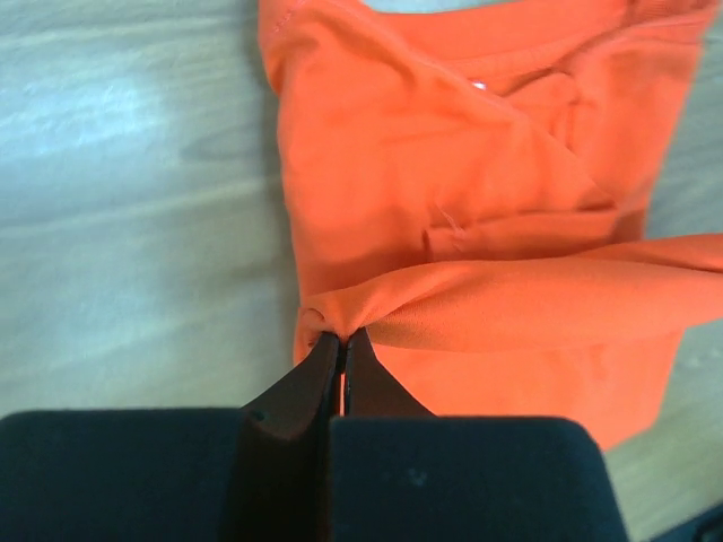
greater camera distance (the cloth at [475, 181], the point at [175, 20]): The cloth at [475, 181].
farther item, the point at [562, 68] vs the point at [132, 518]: The point at [562, 68].
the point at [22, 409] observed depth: 0.175 m.
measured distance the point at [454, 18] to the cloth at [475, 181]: 0.064 m.
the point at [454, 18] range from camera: 0.170 m.
